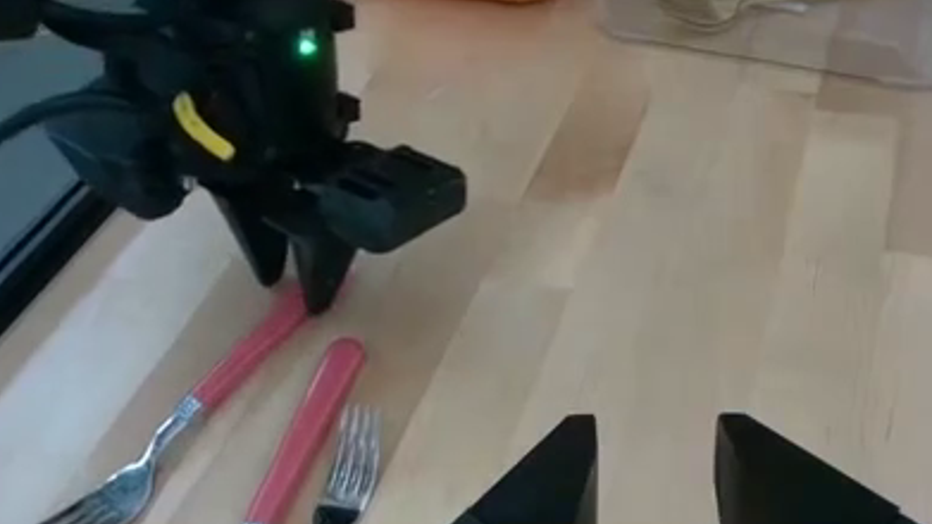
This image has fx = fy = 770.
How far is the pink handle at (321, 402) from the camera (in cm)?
34.3
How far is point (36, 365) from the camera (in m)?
0.387
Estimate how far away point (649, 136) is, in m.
0.440
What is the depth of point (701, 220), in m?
0.397
